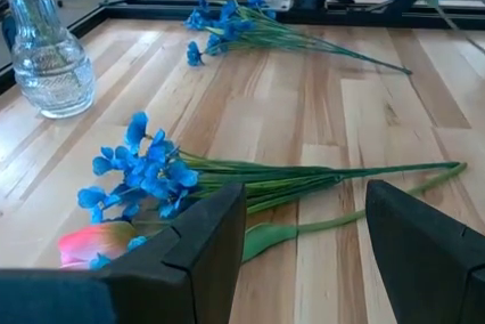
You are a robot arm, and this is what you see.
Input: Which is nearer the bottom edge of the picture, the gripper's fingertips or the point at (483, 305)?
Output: the point at (483, 305)
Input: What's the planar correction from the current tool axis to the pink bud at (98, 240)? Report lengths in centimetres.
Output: left by 12.1 and down by 8.4
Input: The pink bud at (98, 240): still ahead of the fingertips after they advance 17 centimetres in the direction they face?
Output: no
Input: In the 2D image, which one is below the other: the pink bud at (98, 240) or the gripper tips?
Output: the pink bud at (98, 240)
